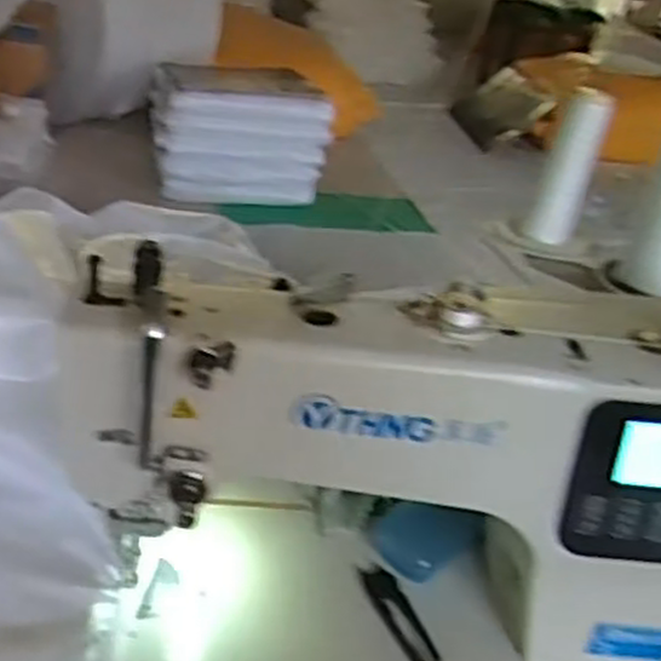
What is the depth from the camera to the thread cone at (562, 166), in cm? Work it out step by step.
Edges: (596, 89), (542, 244)
Real span parallel to the image plane ≈ 17.9 cm
Apparent span = √((596 − 542)² + (244 − 89)²) = 164 px
Focal length ≈ 900 px
Distance from the camera = focal length × real span / apparent span = 900 × 17.9 / 164 = 98.2 cm
